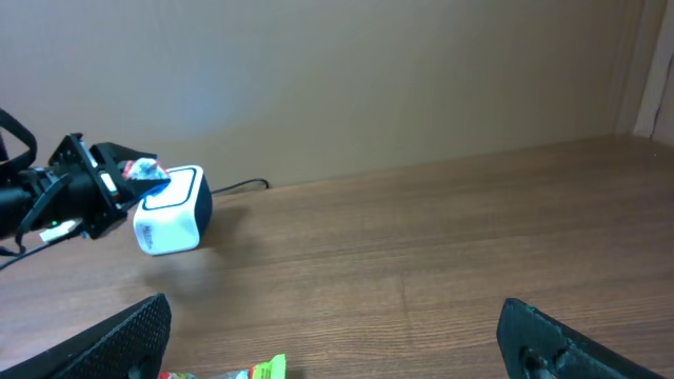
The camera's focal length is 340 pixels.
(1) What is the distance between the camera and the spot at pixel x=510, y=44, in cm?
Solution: About 52.6 centimetres
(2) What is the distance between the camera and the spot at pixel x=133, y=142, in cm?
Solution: About 59.3 centimetres
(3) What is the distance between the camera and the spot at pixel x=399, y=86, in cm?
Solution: About 55.3 centimetres
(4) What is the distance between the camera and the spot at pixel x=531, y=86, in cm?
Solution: About 55.5 centimetres
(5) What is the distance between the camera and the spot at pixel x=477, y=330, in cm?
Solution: About 29.1 centimetres
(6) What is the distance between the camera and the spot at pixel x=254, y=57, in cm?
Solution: About 53.2 centimetres
